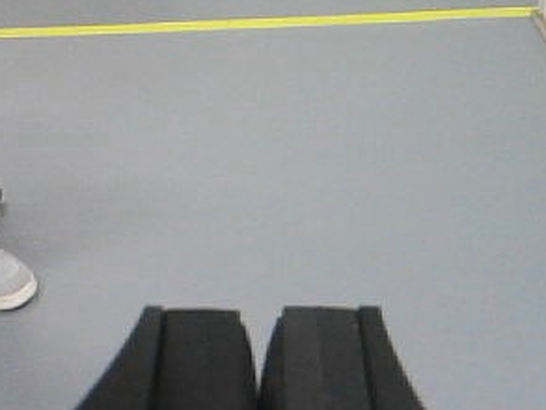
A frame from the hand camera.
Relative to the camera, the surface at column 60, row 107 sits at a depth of 1.98 m.
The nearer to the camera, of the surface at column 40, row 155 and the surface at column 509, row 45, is the surface at column 40, row 155.
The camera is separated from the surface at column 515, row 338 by 1.37 m.
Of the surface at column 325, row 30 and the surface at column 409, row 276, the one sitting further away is the surface at column 325, row 30.
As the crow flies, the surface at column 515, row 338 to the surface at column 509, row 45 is 0.95 m.
